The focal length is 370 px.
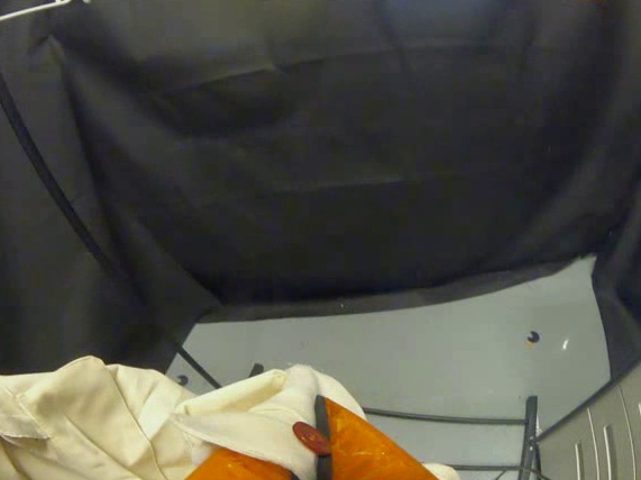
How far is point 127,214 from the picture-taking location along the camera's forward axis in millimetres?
969

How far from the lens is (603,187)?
0.824 metres

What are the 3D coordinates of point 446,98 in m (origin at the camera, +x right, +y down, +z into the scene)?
(0.275, -0.353, 0.695)

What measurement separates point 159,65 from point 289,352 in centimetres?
101.5

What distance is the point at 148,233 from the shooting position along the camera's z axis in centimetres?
101.9

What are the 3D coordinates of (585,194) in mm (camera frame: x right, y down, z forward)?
(799, -164, 858)

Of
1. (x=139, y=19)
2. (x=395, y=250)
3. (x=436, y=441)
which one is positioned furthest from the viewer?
(x=395, y=250)

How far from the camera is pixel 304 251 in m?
1.040

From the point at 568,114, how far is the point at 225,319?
131.4cm

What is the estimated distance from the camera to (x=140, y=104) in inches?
30.46

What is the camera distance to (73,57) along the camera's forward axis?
0.682 metres

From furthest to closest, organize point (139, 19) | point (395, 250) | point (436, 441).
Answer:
point (395, 250) → point (436, 441) → point (139, 19)

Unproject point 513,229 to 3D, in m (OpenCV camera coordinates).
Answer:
(0.573, -0.040, 0.955)

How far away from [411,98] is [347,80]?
14.3cm

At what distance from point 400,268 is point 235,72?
76.8cm

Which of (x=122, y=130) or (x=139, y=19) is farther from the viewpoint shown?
(x=122, y=130)

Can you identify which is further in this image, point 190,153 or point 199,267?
point 199,267

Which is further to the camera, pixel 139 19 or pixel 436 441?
pixel 436 441

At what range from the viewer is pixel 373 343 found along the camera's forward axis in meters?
1.051

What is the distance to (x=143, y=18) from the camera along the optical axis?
0.591m

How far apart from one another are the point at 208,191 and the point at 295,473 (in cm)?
92.7

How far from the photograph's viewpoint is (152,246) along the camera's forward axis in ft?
3.445

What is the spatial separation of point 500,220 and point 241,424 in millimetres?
999
